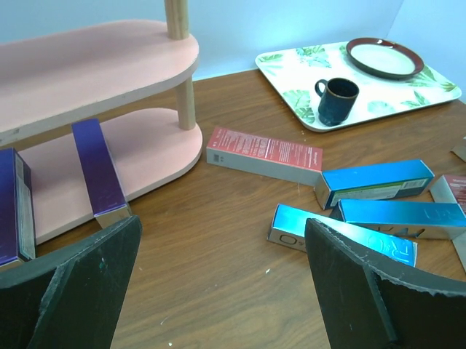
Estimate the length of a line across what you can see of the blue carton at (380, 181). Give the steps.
Actual size ≈ 19.5 cm
Endpoints: (315, 191), (433, 173)
Size in pixels = √((433 − 315)² + (191 − 173)²) = 119 px
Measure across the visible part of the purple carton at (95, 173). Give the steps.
Actual size ≈ 4.0 cm
Endpoints: (85, 177), (114, 166)
Size in pixels = √((114 − 85)² + (177 − 166)²) = 31 px
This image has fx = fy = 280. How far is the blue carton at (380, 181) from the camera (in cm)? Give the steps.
Distance from the camera = focal length × actual size / size in pixels = 280 × 19.5 / 119 = 45.9 cm
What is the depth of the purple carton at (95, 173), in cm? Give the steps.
Distance from the camera = focal length × actual size / size in pixels = 280 × 4.0 / 31 = 36.1 cm
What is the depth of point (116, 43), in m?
0.375
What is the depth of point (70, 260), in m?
0.087
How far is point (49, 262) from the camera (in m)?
0.085
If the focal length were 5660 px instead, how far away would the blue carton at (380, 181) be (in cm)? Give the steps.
Distance from the camera = focal length × actual size / size in pixels = 5660 × 19.5 / 119 = 927.5 cm
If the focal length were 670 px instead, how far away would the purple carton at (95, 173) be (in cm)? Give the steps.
Distance from the camera = focal length × actual size / size in pixels = 670 × 4.0 / 31 = 86.5 cm
